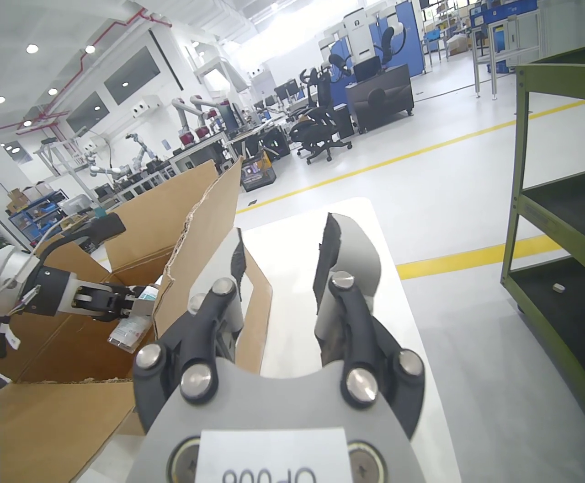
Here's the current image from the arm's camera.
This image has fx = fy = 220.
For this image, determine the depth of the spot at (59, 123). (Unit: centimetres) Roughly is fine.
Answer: 476
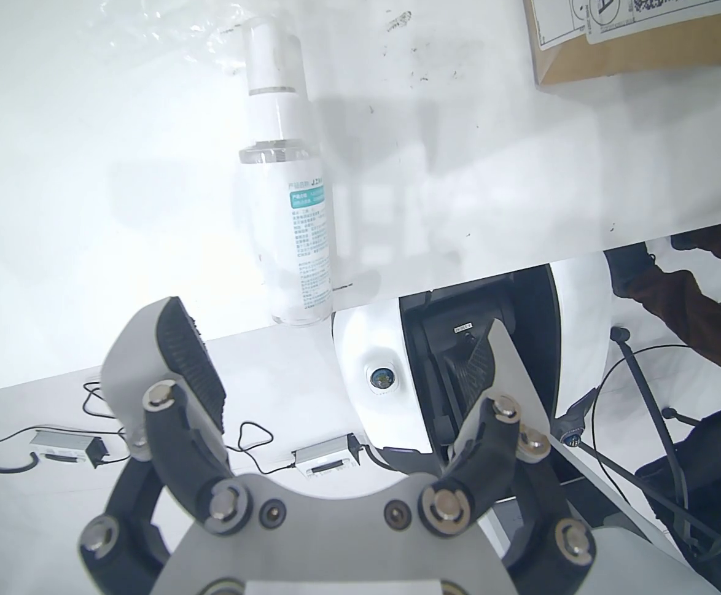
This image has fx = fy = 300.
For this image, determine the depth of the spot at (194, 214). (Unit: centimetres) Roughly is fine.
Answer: 16
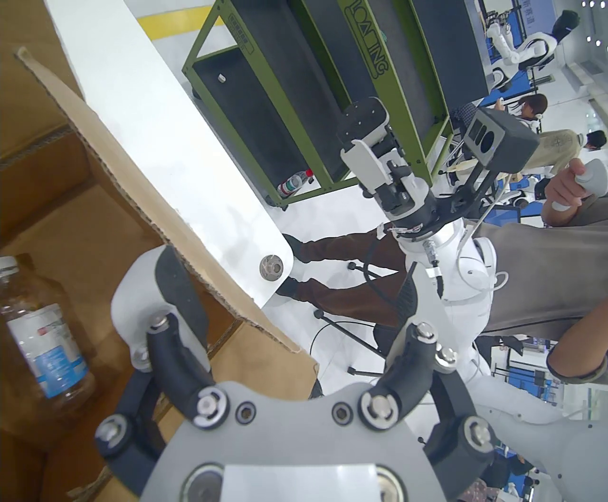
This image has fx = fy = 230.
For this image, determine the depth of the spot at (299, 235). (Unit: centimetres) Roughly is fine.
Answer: 136
